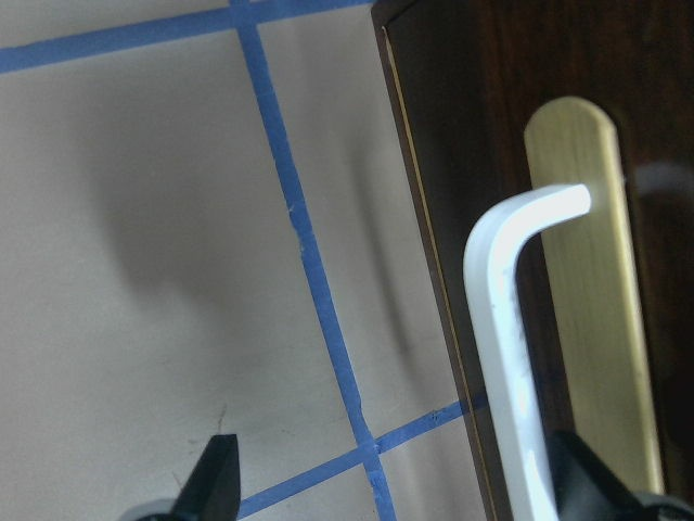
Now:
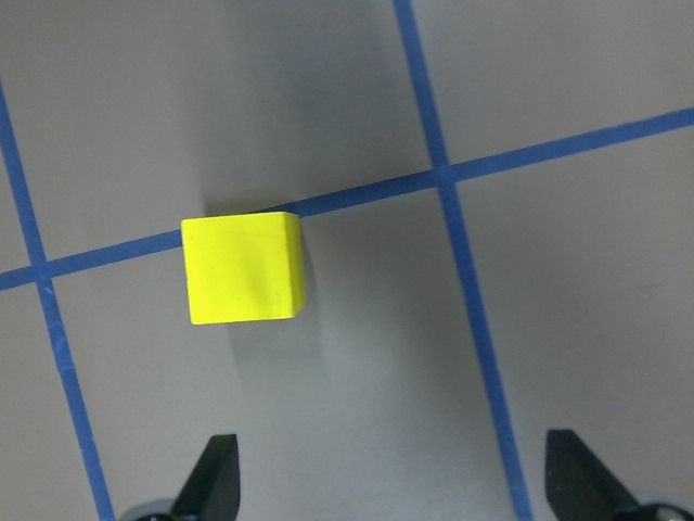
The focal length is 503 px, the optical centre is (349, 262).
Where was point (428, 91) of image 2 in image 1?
out of view
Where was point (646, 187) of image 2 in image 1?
out of view
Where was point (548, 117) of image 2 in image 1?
out of view
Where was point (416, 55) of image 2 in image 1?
out of view
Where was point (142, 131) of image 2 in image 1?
out of view
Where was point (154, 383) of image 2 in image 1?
out of view
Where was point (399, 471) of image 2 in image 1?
out of view
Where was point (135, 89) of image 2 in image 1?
out of view
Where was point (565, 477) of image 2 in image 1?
on the gripper
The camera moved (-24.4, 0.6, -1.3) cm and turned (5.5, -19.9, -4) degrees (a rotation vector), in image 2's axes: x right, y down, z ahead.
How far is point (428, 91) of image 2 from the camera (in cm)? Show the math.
In image 1: out of view, so can't triangulate
Depth by eye ≈ 27.5 cm
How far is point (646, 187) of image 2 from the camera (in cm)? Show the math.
In image 1: out of view, so can't triangulate
Depth by eye ≈ 27.3 cm
